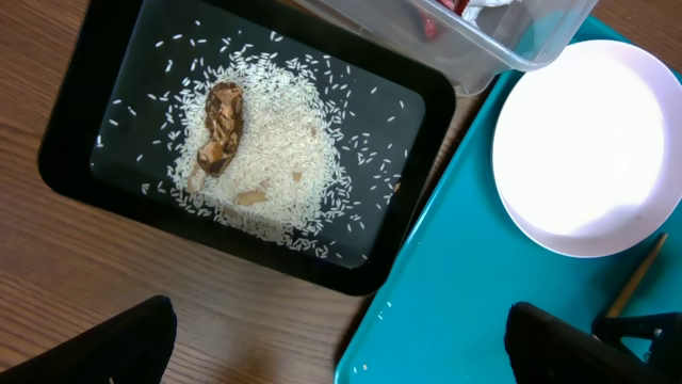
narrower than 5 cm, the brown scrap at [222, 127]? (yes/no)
Yes.
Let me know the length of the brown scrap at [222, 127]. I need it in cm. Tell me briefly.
7.3 cm or so.
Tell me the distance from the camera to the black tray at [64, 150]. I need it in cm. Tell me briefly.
I'd say 26.0 cm.
